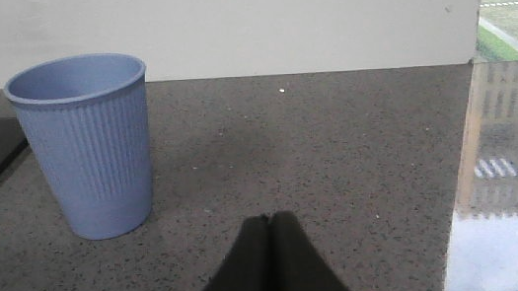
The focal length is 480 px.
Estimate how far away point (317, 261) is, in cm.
8.9
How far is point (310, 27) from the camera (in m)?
0.567
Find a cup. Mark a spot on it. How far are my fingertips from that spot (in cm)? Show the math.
Where the fingertips would meet: at (274, 250), depth ≈ 11.7 cm
Cup: at (81, 109), depth ≈ 26.6 cm
Forward = object depth - fingertip depth = 26.6 - 11.7 = 14.9 cm
Right of the fingertips ≈ -10.5 cm
Down from the fingertips ≈ -3.7 cm
Straight-line distance = √(forward² + right² + down²) = √(14.9² + (-10.5)² + (-3.7)²) = 18.6 cm
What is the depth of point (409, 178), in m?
0.367
